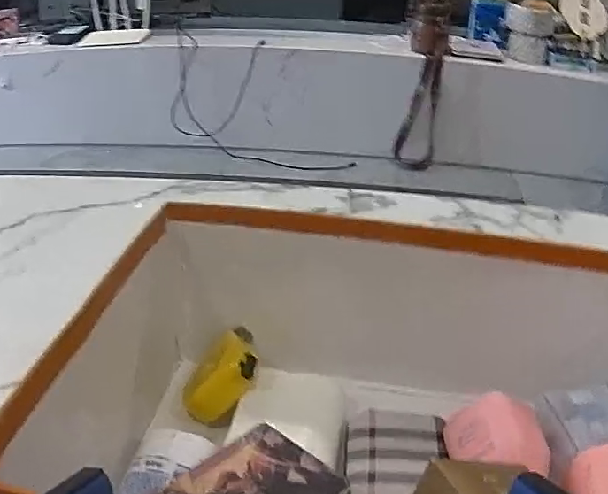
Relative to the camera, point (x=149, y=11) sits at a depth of 73.9 inches.
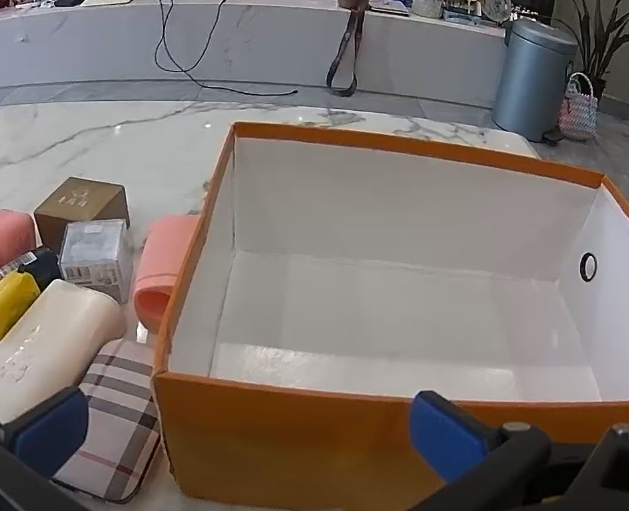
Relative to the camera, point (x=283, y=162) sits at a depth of 14.2 inches.
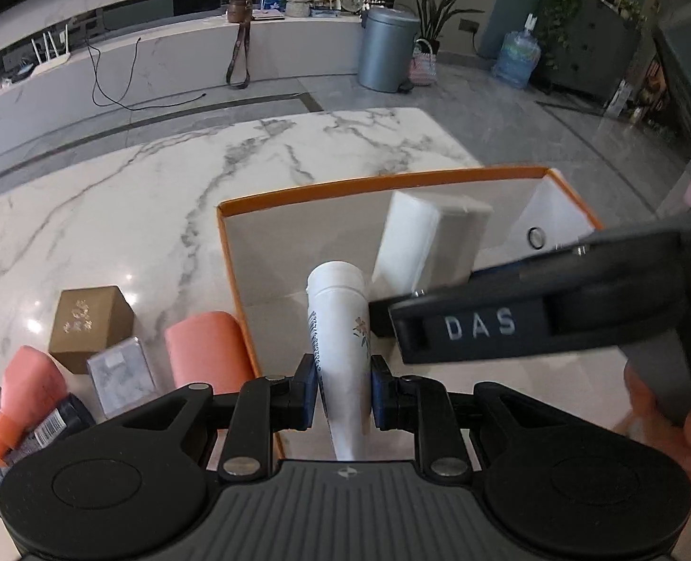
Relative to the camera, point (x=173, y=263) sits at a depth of 11.9 inches.
